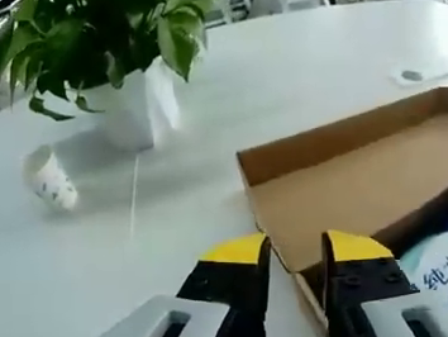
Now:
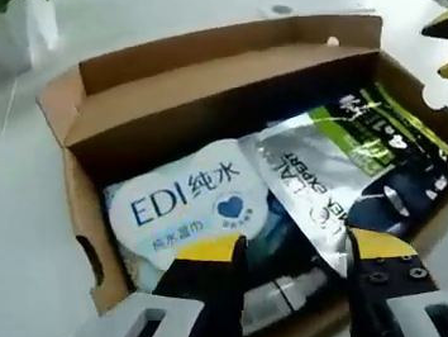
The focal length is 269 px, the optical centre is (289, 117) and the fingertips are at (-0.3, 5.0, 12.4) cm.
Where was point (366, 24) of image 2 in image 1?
out of view
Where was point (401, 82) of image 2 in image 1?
out of view
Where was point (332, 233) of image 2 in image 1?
out of view
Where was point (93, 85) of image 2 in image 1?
[255, 176]
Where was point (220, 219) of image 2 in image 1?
out of view
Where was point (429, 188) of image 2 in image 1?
out of view
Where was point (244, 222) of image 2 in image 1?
out of view
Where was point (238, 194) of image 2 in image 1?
out of view
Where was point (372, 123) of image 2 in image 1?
out of view
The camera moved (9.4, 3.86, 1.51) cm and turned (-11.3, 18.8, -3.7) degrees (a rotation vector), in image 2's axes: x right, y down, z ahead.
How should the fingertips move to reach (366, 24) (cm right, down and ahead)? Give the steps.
Same point in image 1: out of view, so can't triangulate
Depth by eye ≈ 27.7 cm
Right of the camera ≈ 8.5 cm
Down from the camera ≈ -10.3 cm
From the fingertips = (right, down, depth) - fingertips = (8.5, -10.3, 27.7) - (-0.3, 5.0, 12.4) = (8.8, -15.3, 15.3) cm
Would closing now pinch that exact spot? no
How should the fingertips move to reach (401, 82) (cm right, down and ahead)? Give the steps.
Same point in image 1: out of view, so can't triangulate
Depth by eye ≈ 24.9 cm
Right of the camera ≈ 11.1 cm
Down from the camera ≈ -3.4 cm
From the fingertips = (right, down, depth) - fingertips = (11.1, -3.4, 24.9) - (-0.3, 5.0, 12.4) = (11.4, -8.4, 12.5) cm
Would closing now pinch that exact spot? no
